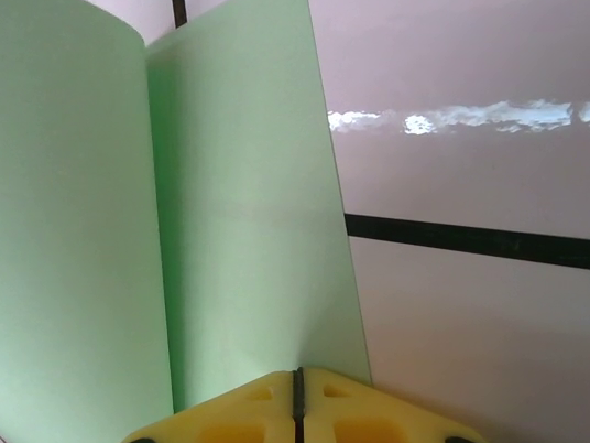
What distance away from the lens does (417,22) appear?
2.40 inches

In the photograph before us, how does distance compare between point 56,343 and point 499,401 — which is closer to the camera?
point 499,401

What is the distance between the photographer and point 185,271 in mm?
112

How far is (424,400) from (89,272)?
7.0 cm

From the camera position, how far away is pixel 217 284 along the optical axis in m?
0.105

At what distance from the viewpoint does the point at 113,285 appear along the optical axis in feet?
0.308

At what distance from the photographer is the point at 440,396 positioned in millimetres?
74

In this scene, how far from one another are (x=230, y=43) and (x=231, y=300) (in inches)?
2.20

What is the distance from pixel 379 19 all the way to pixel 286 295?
0.054 m

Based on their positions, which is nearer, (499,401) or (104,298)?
(499,401)

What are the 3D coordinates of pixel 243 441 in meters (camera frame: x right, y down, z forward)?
(-0.009, 0.036, 0.071)

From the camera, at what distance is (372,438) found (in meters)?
0.071

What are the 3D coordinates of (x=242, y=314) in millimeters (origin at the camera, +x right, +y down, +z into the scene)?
(-12, 22, 101)

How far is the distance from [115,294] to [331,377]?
5.0 cm

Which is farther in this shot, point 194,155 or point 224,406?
point 194,155

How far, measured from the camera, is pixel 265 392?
0.078 meters

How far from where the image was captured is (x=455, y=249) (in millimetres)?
66

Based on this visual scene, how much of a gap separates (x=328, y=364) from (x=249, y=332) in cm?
2.2

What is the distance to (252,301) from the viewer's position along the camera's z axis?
0.098 metres

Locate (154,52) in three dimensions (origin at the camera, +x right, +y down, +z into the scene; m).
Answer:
(-0.031, -0.038, 0.097)
